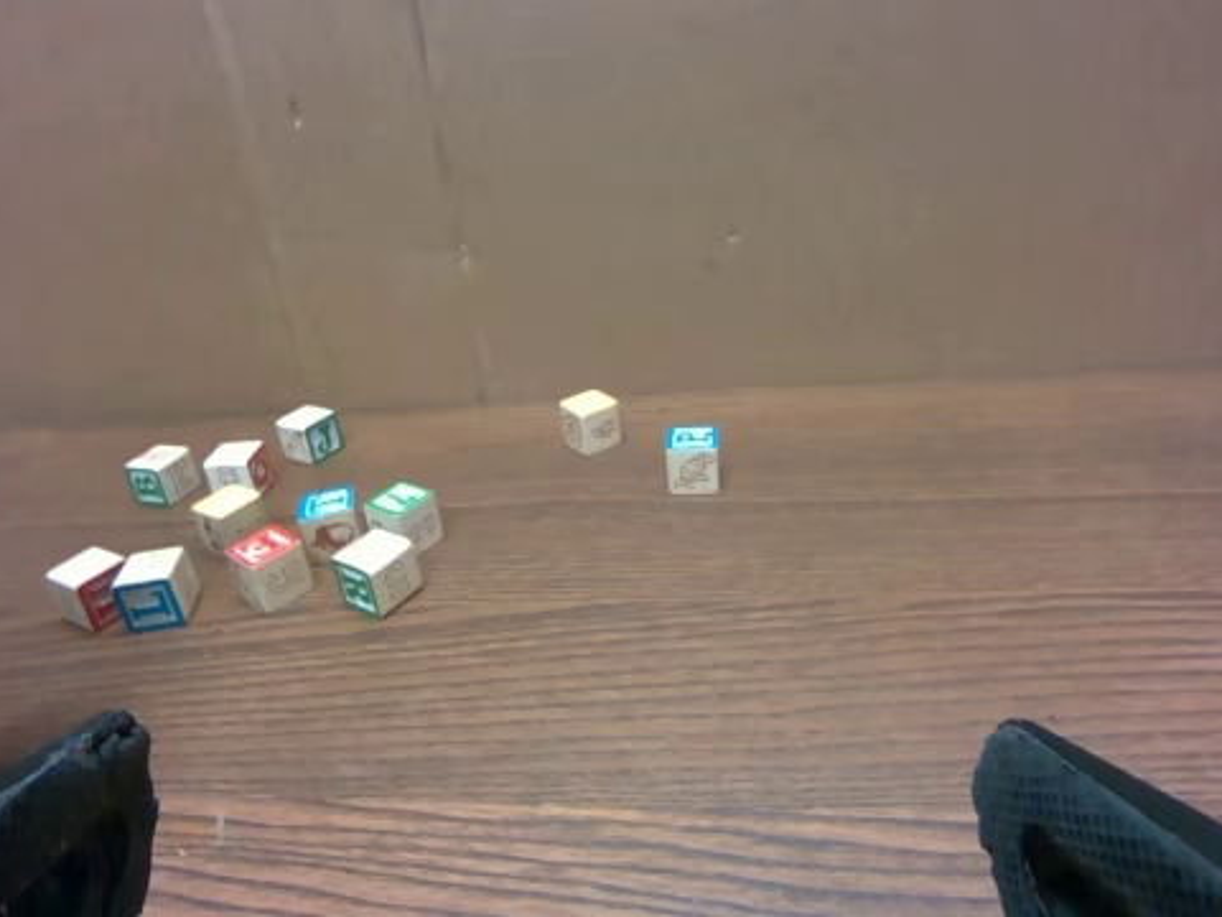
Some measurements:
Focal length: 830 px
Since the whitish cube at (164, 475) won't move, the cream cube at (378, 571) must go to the left in the image to meet it.
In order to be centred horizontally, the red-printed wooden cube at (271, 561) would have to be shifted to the right.
